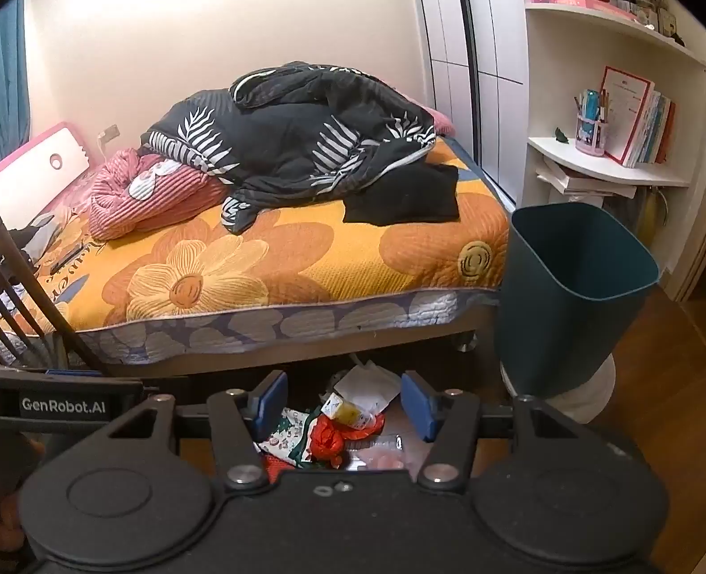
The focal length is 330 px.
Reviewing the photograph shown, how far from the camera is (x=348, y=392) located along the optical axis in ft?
2.362

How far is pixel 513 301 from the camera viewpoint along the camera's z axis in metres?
0.493

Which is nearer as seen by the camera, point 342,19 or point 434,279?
point 434,279

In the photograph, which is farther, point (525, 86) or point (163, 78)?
point (163, 78)

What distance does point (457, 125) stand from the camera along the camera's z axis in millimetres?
1376

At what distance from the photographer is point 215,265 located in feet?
1.955

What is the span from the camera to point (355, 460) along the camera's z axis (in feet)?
2.031

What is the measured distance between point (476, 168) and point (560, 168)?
26.4 cm

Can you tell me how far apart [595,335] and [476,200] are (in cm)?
34.6

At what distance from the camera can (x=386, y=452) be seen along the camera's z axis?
626 millimetres

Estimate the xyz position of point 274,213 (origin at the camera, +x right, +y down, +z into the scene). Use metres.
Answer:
(-0.169, -0.161, 0.694)

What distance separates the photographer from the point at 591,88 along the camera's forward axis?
653 millimetres

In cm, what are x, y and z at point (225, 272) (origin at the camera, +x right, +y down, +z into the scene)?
(-23.3, -2.7, 57.5)

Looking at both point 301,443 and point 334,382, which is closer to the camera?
point 301,443

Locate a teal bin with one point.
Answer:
[569,287]

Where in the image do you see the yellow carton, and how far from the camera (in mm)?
[347,408], 642 mm

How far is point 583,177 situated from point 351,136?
23.59 inches

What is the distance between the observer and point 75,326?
570 mm

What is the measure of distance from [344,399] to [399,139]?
57.3 centimetres
